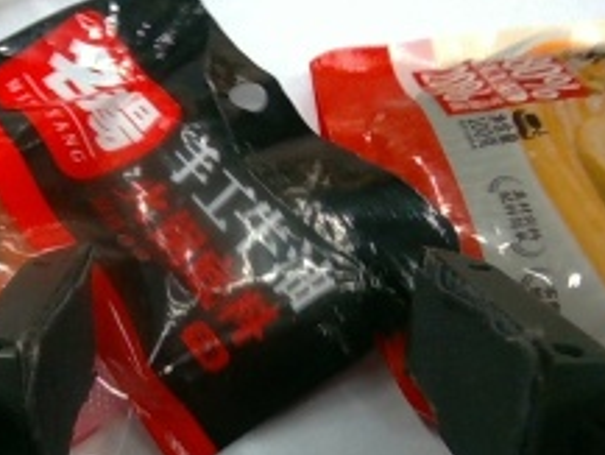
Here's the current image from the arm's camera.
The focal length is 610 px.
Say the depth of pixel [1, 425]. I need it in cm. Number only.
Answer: 6.2
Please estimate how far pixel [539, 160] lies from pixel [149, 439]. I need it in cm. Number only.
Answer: 9.0
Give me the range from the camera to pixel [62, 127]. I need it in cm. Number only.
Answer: 11.9
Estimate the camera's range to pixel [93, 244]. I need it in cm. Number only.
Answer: 10.6
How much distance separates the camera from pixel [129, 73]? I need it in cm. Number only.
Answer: 12.7
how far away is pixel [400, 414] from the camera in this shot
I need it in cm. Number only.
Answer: 11.4
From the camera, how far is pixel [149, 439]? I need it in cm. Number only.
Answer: 10.5
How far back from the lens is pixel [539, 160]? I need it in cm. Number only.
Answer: 12.5
